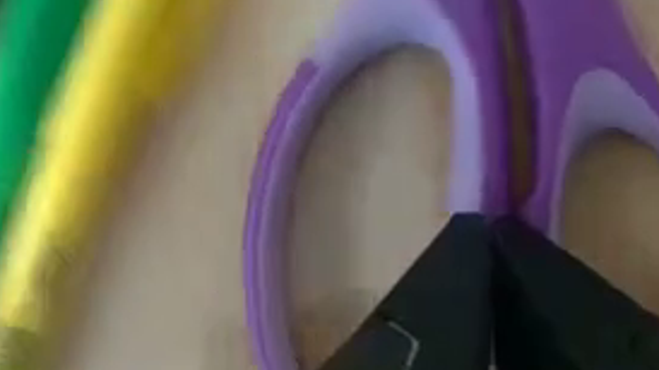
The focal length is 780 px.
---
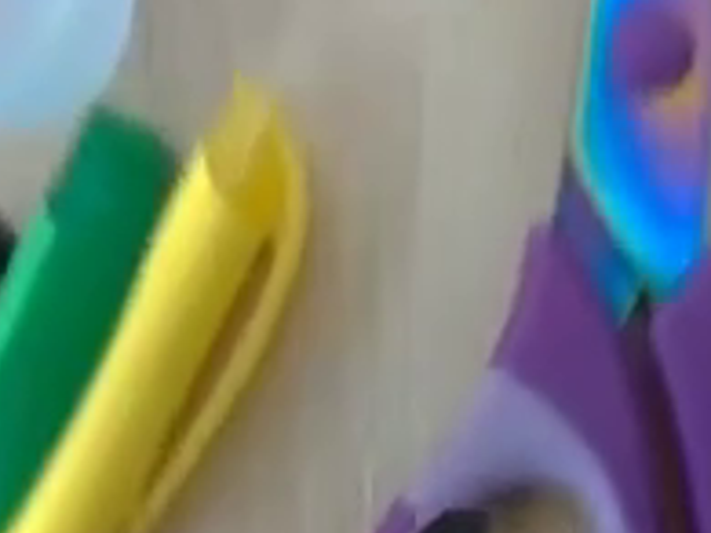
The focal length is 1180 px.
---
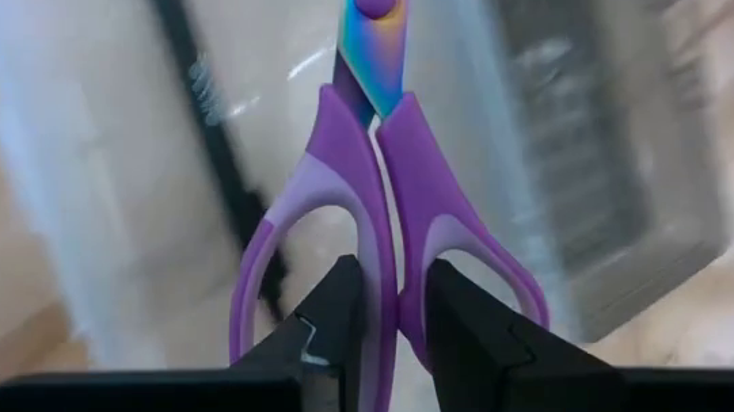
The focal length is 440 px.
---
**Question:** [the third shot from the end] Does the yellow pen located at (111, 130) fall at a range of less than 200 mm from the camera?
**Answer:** yes

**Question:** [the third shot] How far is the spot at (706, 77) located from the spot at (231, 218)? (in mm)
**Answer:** approx. 320 mm

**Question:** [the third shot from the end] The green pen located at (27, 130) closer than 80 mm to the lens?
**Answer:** no

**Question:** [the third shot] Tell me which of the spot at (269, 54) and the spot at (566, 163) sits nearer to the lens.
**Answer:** the spot at (269, 54)

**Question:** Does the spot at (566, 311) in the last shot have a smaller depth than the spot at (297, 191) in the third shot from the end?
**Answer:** no

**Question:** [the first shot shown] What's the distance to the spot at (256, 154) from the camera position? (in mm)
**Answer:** approx. 128 mm

